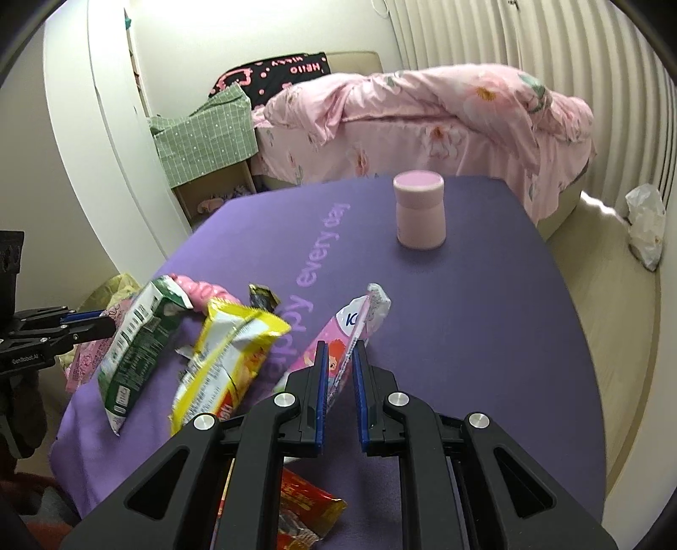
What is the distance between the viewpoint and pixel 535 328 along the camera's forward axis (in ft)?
0.53

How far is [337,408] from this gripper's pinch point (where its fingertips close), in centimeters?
5.2

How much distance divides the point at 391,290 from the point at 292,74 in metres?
2.27

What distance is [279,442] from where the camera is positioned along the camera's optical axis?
0.06 metres

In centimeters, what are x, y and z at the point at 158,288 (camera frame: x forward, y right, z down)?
(21.6, -17.8, 0.3)

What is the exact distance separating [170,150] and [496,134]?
6.014 feet

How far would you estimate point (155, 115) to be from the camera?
1344 mm

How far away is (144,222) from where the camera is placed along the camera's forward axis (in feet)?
2.21

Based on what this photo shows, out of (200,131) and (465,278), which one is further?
(200,131)

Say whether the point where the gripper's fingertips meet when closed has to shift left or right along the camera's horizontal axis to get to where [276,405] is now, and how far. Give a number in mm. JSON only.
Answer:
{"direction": "left", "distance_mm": 20}

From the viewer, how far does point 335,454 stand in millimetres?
135

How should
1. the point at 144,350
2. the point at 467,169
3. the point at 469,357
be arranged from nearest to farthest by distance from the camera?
the point at 469,357 → the point at 144,350 → the point at 467,169

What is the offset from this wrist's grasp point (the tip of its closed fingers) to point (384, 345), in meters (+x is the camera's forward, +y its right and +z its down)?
(0.057, 0.032, 0.007)

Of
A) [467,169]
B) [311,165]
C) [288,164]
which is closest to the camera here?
[467,169]

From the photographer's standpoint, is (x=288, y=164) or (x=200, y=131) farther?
(x=200, y=131)

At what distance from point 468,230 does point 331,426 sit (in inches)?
9.49

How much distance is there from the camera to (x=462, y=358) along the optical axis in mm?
163

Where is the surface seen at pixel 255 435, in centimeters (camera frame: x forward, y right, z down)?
(6.1, -2.3, 4.1)

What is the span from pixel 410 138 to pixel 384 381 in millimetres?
570

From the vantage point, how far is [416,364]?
0.17 m

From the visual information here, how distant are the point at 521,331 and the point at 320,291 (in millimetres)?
178

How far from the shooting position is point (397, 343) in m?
0.19

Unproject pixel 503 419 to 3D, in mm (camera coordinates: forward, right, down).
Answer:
(123, 102, 83)

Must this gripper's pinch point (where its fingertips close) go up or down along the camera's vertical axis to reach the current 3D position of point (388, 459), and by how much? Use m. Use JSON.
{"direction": "down", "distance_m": 0.064}

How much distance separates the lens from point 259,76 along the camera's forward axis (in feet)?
5.00

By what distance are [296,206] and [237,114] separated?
5.170 feet

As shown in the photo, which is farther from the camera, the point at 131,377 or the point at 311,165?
the point at 311,165
